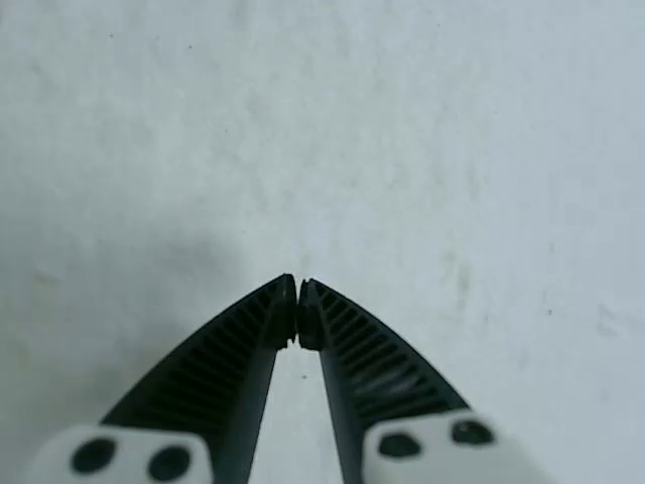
Q1. If you measured from the camera, would the surface at (x=387, y=362) or the surface at (x=190, y=192) be closer?
A1. the surface at (x=387, y=362)

Q2. i need the depth for the surface at (x=134, y=203)
Round it.
A2. 6 inches

Q3. What distance separates the surface at (x=368, y=384) from the camera? Round it.
A3. 4 inches

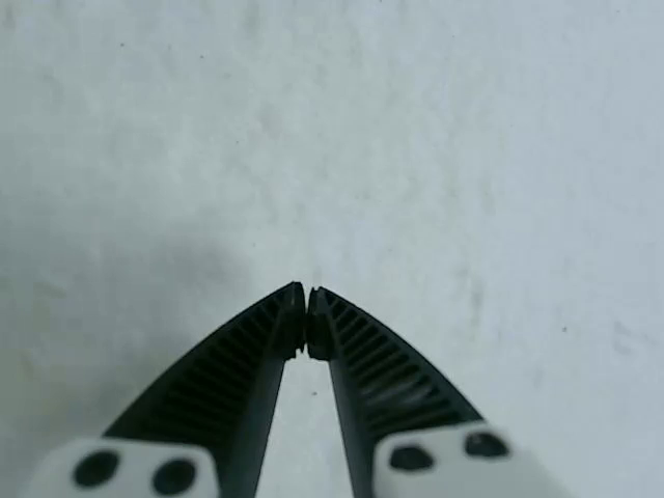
Q4. If you measured from the camera, would the surface at (x=503, y=383) or the surface at (x=460, y=457) be closer?
A4. the surface at (x=460, y=457)

Q5. i need the depth for the surface at (x=585, y=164)
Round it.
A5. 9 inches

Q6. What distance separates the surface at (x=658, y=472) from the camera? Round it.
A6. 9 inches

